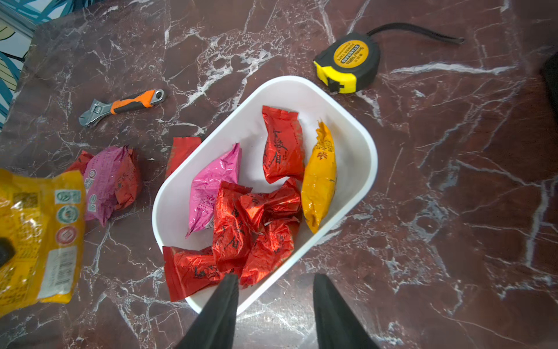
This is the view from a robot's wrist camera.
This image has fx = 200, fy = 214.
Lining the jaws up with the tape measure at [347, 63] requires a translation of 9.0cm right and 9.1cm up.
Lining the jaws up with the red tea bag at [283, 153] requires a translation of 1.0cm right and 0.2cm up.
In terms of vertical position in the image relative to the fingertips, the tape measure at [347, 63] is further up.
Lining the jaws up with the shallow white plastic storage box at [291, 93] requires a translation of 1.9cm right and 6.0cm up.
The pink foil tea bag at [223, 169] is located 16.0cm from the end effector's fingertips.
